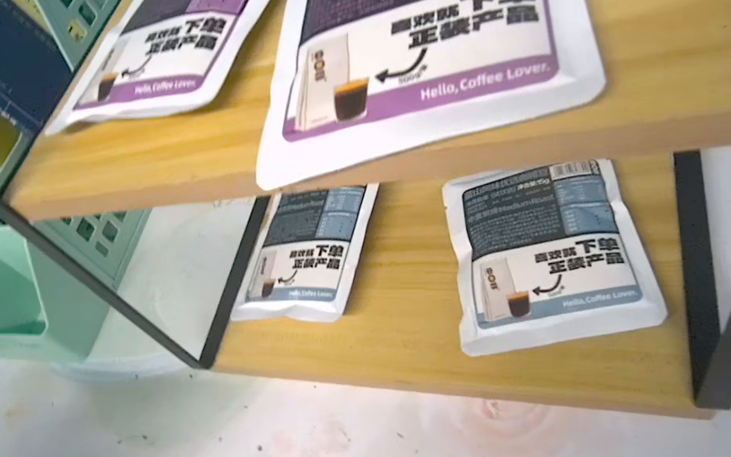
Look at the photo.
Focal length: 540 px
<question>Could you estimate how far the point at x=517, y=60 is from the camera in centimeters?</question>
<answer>16 cm.</answer>
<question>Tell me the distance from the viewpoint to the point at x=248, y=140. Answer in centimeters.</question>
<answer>The camera is 19 cm from the point at x=248, y=140.</answer>
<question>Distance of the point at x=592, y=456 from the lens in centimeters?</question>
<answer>Depth: 26 cm.</answer>
